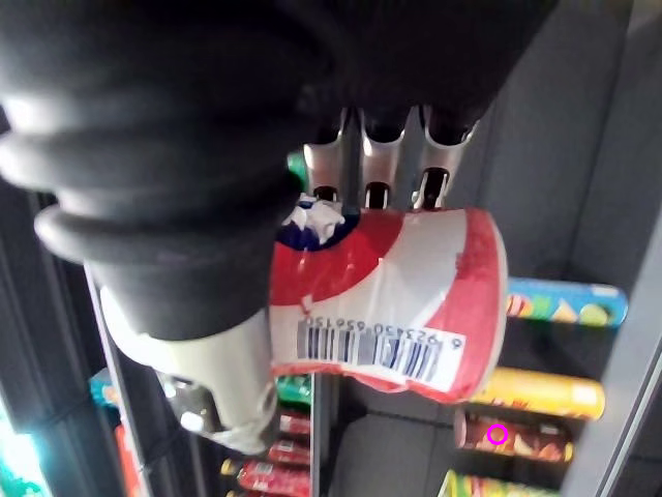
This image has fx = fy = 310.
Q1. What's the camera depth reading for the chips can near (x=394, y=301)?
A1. 0.091 metres

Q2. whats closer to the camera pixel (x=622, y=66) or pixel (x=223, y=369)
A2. Pixel (x=223, y=369)

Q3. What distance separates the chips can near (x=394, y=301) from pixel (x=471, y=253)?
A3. 0.026 metres

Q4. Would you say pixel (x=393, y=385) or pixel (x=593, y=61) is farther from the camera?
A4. Pixel (x=593, y=61)

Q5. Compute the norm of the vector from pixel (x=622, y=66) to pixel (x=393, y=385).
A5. 0.745 metres

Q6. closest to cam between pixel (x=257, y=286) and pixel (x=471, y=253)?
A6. Pixel (x=257, y=286)

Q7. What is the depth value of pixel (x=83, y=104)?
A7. 0.042 metres

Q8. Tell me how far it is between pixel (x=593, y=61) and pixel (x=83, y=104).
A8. 0.777 metres

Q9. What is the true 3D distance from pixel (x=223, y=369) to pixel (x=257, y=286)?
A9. 0.022 metres

